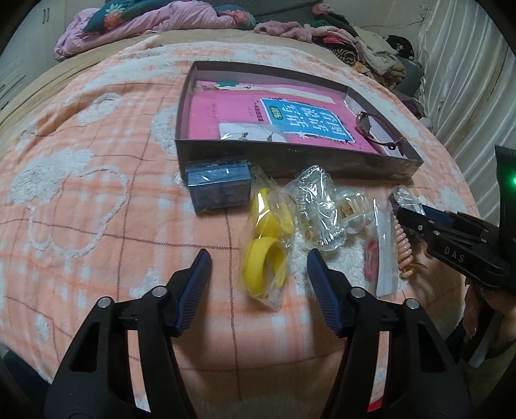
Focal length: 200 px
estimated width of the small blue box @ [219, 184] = 4 centimetres
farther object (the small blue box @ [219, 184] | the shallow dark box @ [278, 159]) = the shallow dark box
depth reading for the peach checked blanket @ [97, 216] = 11 centimetres
